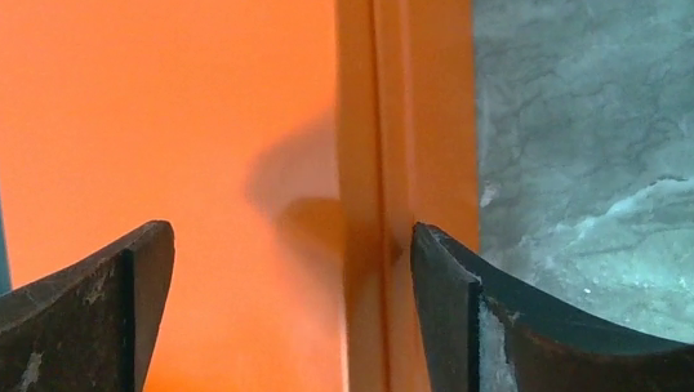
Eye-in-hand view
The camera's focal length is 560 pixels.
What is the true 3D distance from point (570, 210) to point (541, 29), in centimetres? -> about 5.9 centimeters
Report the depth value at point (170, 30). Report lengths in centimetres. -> about 17.4 centimeters
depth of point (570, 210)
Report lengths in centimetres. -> about 18.3 centimeters
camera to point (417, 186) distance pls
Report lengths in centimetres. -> about 16.4 centimeters
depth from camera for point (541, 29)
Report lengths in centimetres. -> about 18.0 centimeters
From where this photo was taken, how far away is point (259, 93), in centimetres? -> about 16.0 centimeters
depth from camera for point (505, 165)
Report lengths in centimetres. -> about 19.2 centimeters
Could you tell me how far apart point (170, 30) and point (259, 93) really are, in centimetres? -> about 4.1 centimeters
